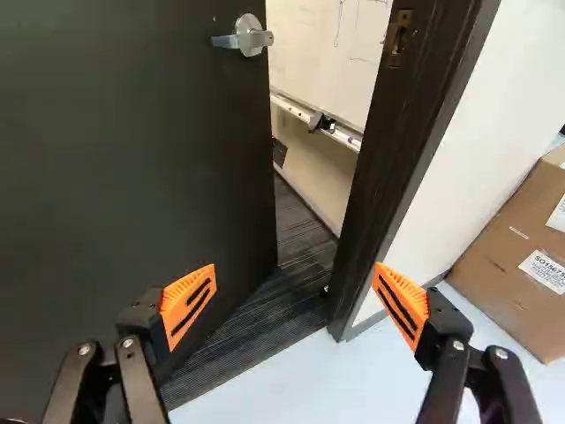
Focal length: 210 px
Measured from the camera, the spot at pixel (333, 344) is 0.920 m away.
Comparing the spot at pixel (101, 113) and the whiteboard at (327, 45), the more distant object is the whiteboard at (327, 45).
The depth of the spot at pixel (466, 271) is 1.054 m.
